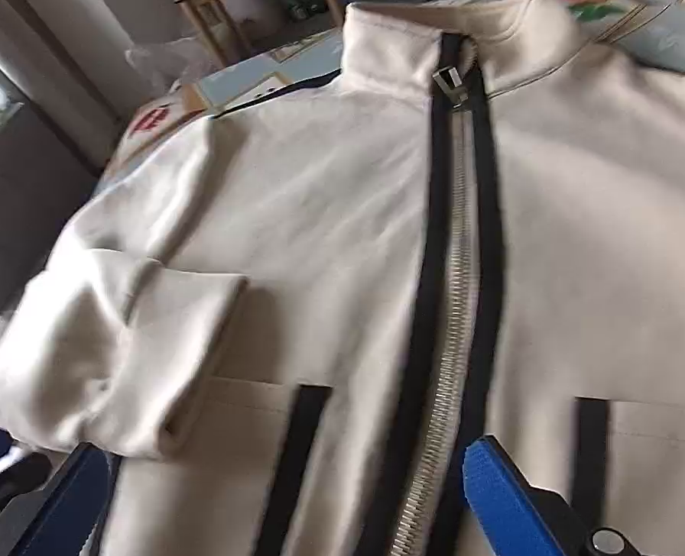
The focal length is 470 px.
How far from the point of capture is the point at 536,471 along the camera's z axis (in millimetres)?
163

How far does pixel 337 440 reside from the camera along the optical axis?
19.9 centimetres

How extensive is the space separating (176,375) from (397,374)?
0.370 ft

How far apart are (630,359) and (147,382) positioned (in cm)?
23.9

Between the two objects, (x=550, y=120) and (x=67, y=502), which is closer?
(x=67, y=502)

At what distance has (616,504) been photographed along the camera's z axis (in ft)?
0.468

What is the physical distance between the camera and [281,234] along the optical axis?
0.287 metres

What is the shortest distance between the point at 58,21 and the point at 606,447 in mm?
1821

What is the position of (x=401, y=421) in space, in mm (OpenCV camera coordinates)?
(27, 62, 196)

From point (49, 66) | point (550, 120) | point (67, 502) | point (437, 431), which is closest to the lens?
point (67, 502)

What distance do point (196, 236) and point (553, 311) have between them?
23.4 cm

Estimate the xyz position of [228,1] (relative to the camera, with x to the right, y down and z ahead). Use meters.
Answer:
(-0.377, -1.014, 1.461)

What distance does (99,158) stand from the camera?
4.650 ft

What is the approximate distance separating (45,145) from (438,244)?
54.49 inches

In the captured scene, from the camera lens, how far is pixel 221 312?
0.250 meters

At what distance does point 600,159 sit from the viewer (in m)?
0.239

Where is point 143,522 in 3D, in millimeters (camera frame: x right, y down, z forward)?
(-94, 118, 190)

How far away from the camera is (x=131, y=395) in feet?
0.750

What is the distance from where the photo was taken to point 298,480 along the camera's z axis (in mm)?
193

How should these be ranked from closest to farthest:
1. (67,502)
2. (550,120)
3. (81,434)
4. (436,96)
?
(67,502)
(81,434)
(550,120)
(436,96)

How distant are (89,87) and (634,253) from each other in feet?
5.894

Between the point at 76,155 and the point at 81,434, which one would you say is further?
the point at 76,155

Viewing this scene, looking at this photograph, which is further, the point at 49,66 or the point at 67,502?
the point at 49,66
